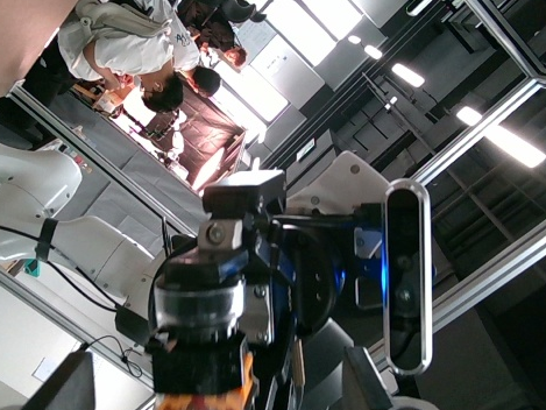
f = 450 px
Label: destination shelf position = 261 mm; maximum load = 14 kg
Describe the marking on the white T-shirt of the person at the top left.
Dark lettering
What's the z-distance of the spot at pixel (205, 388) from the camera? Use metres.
0.121m
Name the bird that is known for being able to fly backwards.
Hummingbird
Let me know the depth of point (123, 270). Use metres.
0.738m
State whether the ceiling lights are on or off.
The ceiling lights are on.
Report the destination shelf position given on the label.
The destination shelf position is 261 mm.
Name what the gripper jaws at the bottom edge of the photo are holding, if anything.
Nothing that can be clearly seen
